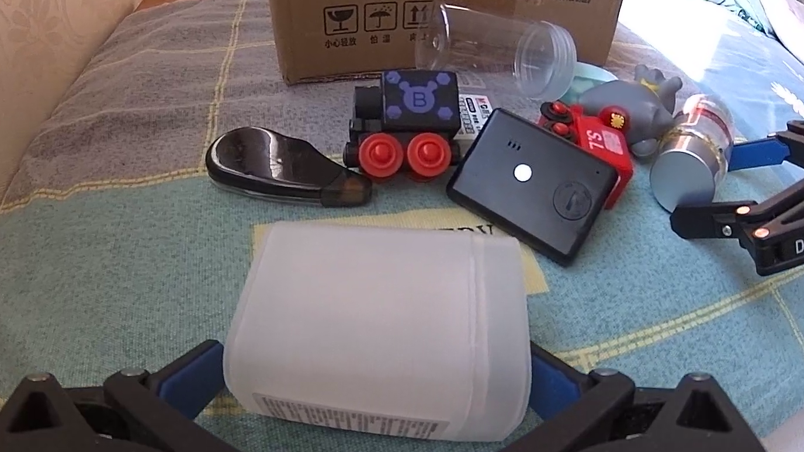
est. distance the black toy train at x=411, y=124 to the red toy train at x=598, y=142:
9.5 cm
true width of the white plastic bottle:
8.5 cm
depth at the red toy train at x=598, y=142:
19.0 cm
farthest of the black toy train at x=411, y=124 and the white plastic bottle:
the black toy train
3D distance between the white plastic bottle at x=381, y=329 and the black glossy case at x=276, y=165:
11.0 cm
